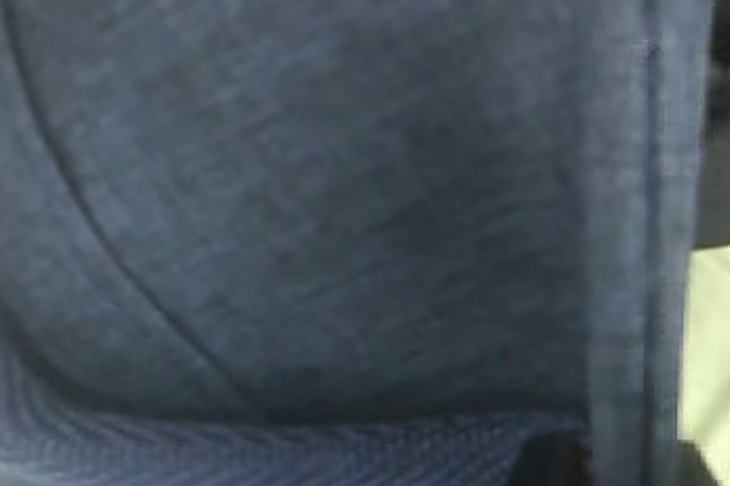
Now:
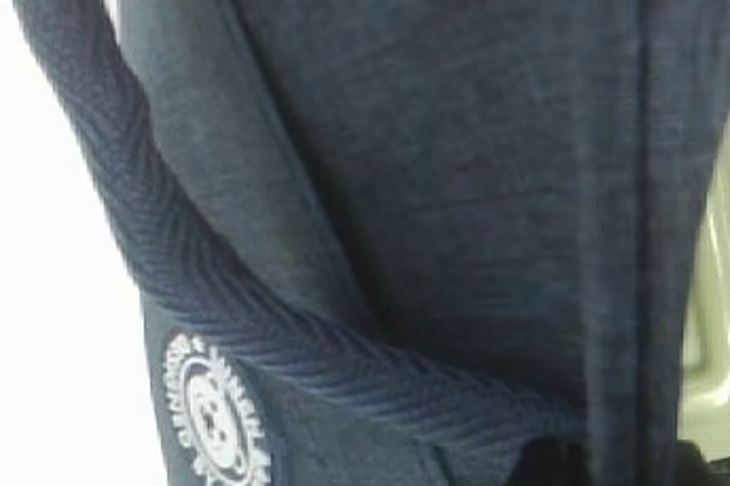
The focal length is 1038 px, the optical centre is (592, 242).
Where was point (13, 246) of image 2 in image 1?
out of view
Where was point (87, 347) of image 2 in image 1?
out of view
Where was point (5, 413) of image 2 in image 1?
out of view
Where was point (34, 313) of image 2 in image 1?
out of view
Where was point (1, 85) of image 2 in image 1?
out of view
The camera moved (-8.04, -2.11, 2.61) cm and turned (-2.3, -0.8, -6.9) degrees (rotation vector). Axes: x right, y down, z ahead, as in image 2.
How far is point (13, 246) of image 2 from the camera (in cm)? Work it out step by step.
In image 1: out of view, so can't triangulate
Estimated depth ~ 23.5 cm
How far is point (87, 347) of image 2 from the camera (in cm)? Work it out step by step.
In image 1: out of view, so can't triangulate
Estimated depth ~ 23.9 cm
